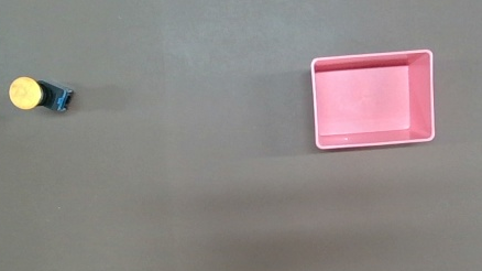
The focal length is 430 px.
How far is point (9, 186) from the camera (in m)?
0.608
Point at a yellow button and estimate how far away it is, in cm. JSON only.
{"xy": [26, 91], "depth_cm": 50.9}
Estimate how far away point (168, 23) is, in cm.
56.9
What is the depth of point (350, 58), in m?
0.512
